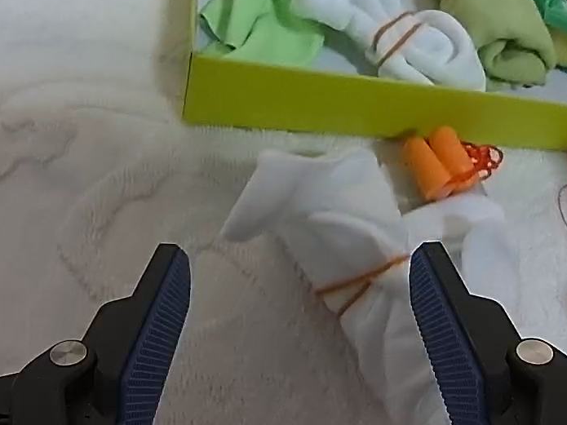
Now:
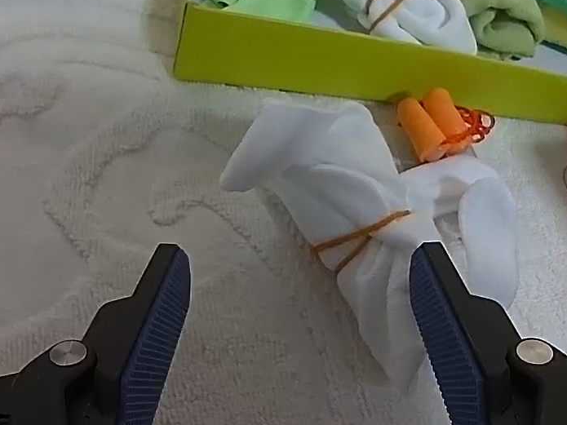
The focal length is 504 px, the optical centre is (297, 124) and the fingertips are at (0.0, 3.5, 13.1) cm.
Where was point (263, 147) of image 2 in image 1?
[268, 193]
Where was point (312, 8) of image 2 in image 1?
[321, 45]
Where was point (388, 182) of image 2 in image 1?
[389, 227]
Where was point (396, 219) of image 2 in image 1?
[396, 263]
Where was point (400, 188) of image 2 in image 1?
[402, 233]
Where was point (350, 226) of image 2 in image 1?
[352, 271]
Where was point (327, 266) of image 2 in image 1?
[331, 308]
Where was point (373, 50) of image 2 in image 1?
[379, 91]
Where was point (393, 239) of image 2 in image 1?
[392, 284]
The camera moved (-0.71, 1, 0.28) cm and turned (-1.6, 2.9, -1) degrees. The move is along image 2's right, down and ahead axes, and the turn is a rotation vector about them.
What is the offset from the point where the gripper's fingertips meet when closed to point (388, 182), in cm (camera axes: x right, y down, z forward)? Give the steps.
Same point in image 1: (389, 227)
Lens distortion: too large to triangulate
Estimated depth: about 14.2 cm
Right of the camera = (x - centre x) * depth / focal length = (388 - 297) * 14.2 / 504 = 2.6 cm
Down from the camera = (y - centre y) * depth / focal length = (182 - 124) * 14.2 / 504 = 1.6 cm
Offset = (right, down, depth) - fingertips = (2.6, 1.6, 14.2) - (0.0, 3.5, 13.1) = (2.6, -1.9, 1.1) cm
Is that point where the fingertips would close? no
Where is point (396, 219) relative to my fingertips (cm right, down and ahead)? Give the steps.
Same point in image 1: (396, 263)
Lens distortion: too large to triangulate
Estimated depth: about 13.3 cm
Right of the camera = (x - centre x) * depth / focal length = (396 - 297) * 13.3 / 504 = 2.6 cm
Down from the camera = (y - centre y) * depth / focal length = (219 - 124) * 13.3 / 504 = 2.5 cm
Offset = (right, down, depth) - fingertips = (2.6, 2.5, 13.3) - (0.0, 3.5, 13.1) = (2.6, -1.0, 0.2) cm
Is that point where the fingertips would close? maybe
